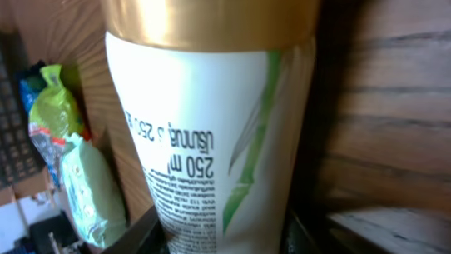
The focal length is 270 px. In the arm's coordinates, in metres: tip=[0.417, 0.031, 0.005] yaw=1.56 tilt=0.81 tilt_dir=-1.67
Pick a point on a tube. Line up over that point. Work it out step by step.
Tube: pixel (210, 22)
Spot straight below the gripper: (228, 211)
Offset right in the picture ≈ 0.016 m (measured in the arm's xy plane; from this camera angle, the point appears left of the landing spot)
Offset up in the picture ≈ 0.064 m
Picture right, in the arm's axes = (cos(yaw), sin(yaw)) = (cos(1.56), sin(1.56)) = (0.011, 1.000)
Picture up, in the arm's axes = (-sin(yaw), cos(yaw)) = (-1.000, 0.011)
Move = offset right × picture right + offset up × picture up = 0.016 × (0.011, 1.000) + 0.064 × (-1.000, 0.011) = (-0.064, 0.017) m
Target = tip + move = (0.417, 0.031) + (-0.064, 0.017) = (0.353, 0.048) m
Length of the move = √((-0.064)² + 0.017²) = 0.066 m
Lined up to begin with (within 0.02 m)? 0.066 ≥ 0.02, so no
